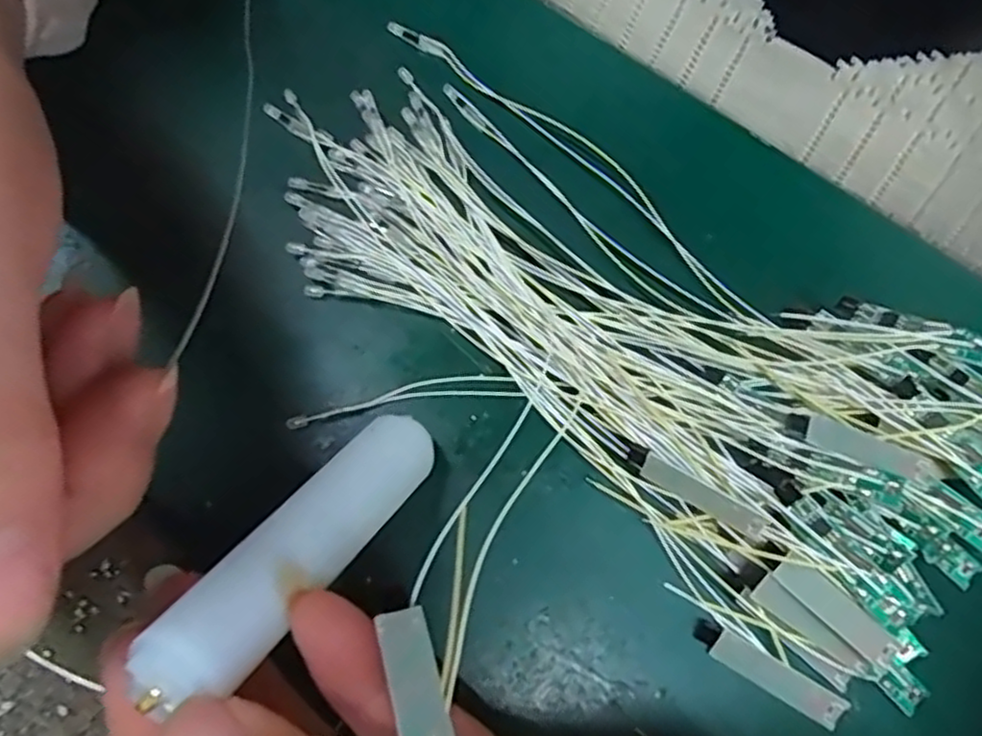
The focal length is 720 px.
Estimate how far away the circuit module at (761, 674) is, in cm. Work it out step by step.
Edge pixels: (694, 626), (841, 716)
Actual size: about 4.2 cm
Size in pixels = sqrt((841 - 694)^2 + (716 - 626)^2) = 172 px
Depth = focal length * actual size / size in pixels = 720 * 4.2 / 172 = 17.6 cm
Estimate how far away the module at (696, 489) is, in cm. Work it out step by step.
Edge pixels: (643, 462), (761, 531)
Actual size: about 3.4 cm
Size in pixels = sqrt((761 - 643)^2 + (531 - 462)^2) = 137 px
Depth = focal length * actual size / size in pixels = 720 * 3.4 / 137 = 17.9 cm
